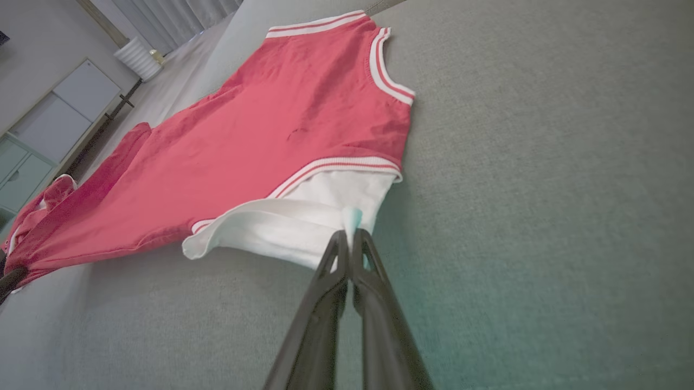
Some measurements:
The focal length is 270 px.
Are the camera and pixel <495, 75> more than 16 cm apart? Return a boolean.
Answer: True
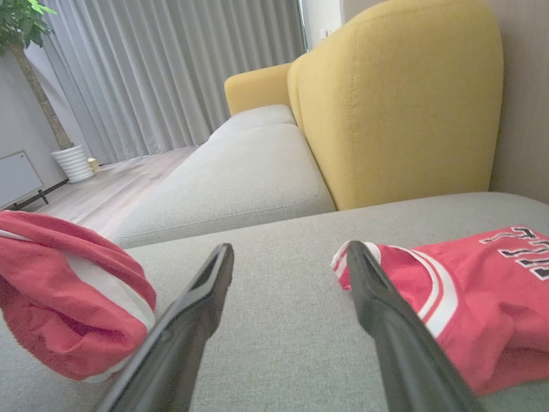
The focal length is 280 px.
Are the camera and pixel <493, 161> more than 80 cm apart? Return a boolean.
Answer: False
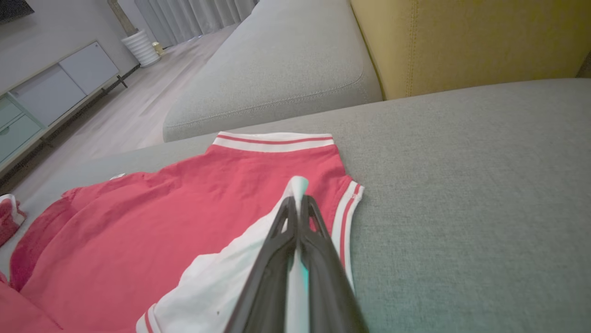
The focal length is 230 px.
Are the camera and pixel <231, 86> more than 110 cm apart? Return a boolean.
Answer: False
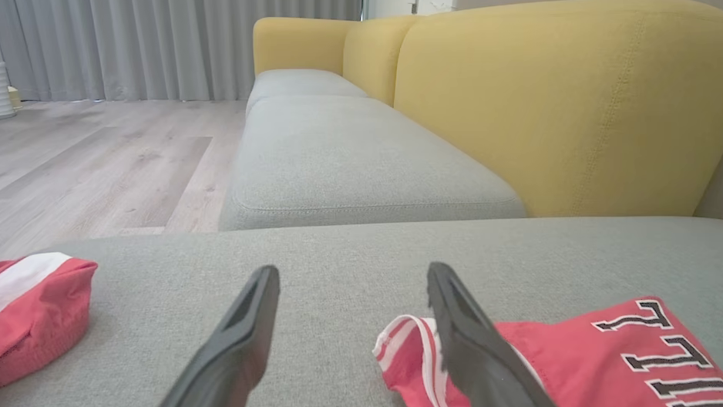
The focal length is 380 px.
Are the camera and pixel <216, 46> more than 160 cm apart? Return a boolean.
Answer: True
